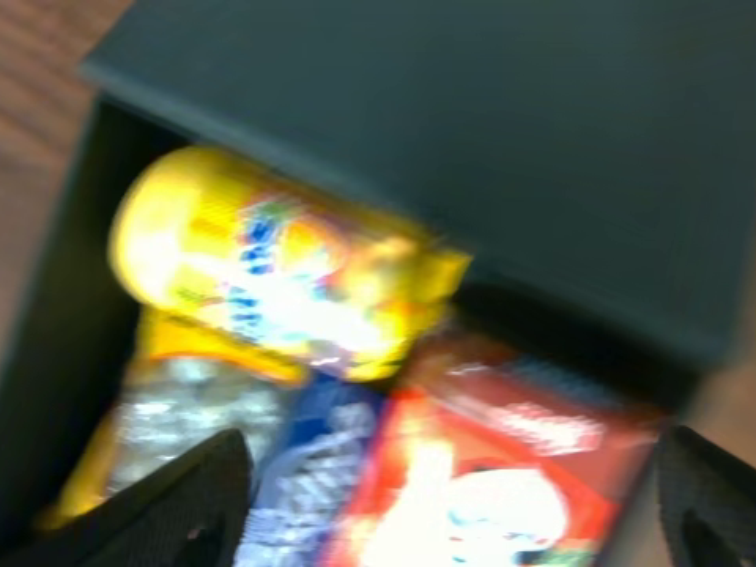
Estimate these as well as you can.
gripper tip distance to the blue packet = 9.5 centimetres.
